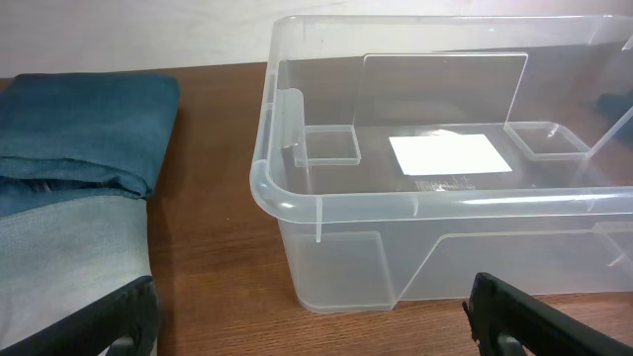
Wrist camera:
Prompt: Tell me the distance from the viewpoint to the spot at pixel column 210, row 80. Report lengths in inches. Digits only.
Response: 20.7

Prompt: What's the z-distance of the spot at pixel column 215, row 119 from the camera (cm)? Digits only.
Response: 43.9

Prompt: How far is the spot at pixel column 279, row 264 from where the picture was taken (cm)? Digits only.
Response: 27.1

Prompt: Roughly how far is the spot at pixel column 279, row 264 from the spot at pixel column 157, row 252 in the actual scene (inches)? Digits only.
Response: 4.2

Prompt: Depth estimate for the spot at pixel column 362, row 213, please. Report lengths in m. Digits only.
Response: 0.150

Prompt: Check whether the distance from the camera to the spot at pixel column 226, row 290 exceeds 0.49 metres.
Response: No.

